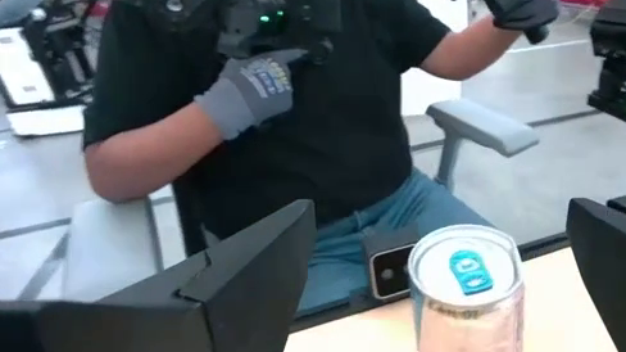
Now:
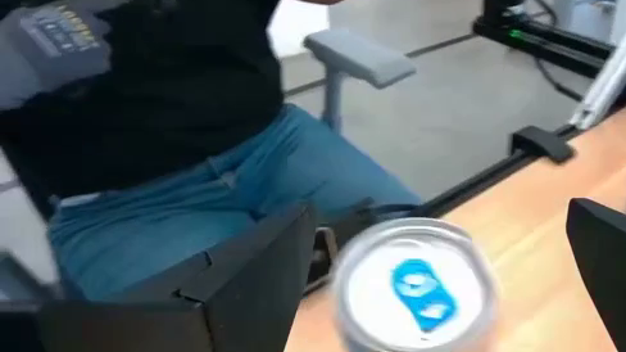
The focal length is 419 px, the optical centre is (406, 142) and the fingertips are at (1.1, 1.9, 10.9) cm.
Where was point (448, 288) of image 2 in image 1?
[488, 271]
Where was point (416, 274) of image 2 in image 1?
[468, 260]
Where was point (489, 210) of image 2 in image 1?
[569, 261]
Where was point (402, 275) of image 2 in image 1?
[458, 259]
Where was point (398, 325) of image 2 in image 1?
[448, 288]
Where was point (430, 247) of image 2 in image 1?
[482, 246]
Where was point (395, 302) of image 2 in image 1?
[450, 275]
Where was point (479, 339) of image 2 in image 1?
[504, 309]
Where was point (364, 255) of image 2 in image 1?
[435, 244]
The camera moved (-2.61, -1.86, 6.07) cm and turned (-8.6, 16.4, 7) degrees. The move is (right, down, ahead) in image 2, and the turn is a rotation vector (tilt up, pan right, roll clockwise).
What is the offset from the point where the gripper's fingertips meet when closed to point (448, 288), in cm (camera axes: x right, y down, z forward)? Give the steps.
In image 1: (488, 271)
Lens distortion: small
Without the rotation = (488, 271) rotated by (8.6, -16.4, -7) degrees = (377, 200)
Disparity in y = 200 - 288 = -88 px
Pixels from centre = 200 - 142 = 58 px
Depth = (focal length × move down - pixels from centre × move ahead) / disparity = (419 × (-1.86) - 58 × 6.07) / (-88) = (-779.34 - 352.06) / (-88) = -1131.4 / (-88) = 12.9 cm
Right of the camera = (x - centre x) × depth / focal length = (448 - 406) × 12.9 / 419 = 1.3 cm
Down from the camera = (y - centre y) × depth / focal length = (288 - 142) × 12.9 / 419 = 4.5 cm
From the fingertips = (right, down, depth) - fingertips = (1.3, 4.5, 12.9) - (1.1, 1.9, 10.9) = (0.2, 2.6, 2.0) cm
Between the fingers? no
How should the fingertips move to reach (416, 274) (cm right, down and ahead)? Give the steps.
In image 1: (468, 260)
Lens distortion: small
Without the rotation = (468, 260) rotated by (8.6, -16.4, -7) degrees = (357, 193)
Disparity in y = 193 - 274 = -81 px
Pixels from centre = 193 - 142 = 51 px
Depth = (focal length × move down - pixels from centre × move ahead) / disparity = (419 × (-1.86) - 51 × 6.07) / (-81) = (-779.34 - 309.57) / (-81) = -1088.91 / (-81) = 13.4 cm
Right of the camera = (x - centre x) × depth / focal length = (416 - 406) × 13.4 / 419 = 0.3 cm
Down from the camera = (y - centre y) × depth / focal length = (274 - 142) × 13.4 / 419 = 4.2 cm
From the fingertips = (right, down, depth) - fingertips = (0.3, 4.2, 13.4) - (1.1, 1.9, 10.9) = (-0.8, 2.3, 2.5) cm
Between the fingers? no
